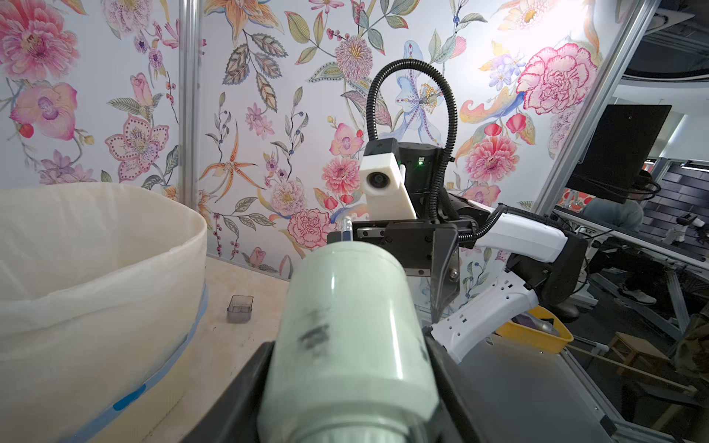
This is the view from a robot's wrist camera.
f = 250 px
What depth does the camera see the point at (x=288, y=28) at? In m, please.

0.649 m

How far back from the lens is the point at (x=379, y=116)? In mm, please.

679 mm

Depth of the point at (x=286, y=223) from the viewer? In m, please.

0.813 m

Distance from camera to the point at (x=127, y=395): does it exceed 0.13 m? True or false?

true

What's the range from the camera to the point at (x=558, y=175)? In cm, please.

64.4 cm

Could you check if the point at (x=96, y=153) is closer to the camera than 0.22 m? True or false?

false

